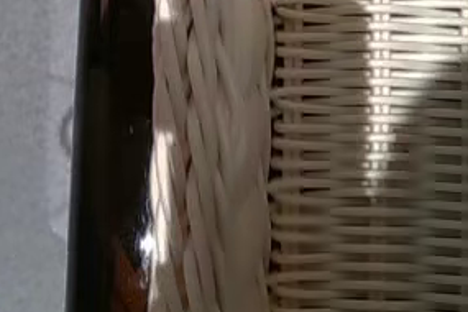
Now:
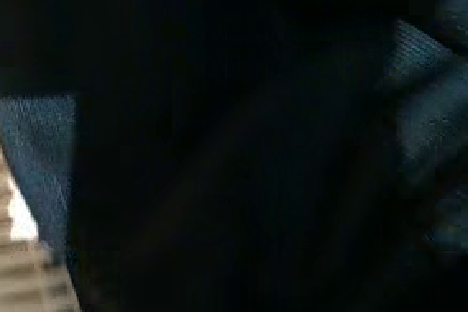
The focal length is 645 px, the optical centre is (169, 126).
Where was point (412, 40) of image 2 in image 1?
out of view
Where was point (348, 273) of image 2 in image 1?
out of view
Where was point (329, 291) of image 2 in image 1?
out of view
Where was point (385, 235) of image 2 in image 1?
out of view
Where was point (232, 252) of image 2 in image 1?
out of view
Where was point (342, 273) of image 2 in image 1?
out of view
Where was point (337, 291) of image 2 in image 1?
out of view
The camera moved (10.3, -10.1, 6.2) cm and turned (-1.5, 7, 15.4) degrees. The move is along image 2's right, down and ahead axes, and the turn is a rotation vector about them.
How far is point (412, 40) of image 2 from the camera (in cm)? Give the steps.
In image 1: out of view, so can't triangulate
Estimated depth ≈ 10.1 cm
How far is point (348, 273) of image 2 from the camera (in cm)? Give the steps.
In image 1: out of view, so can't triangulate
Estimated depth ≈ 10.2 cm
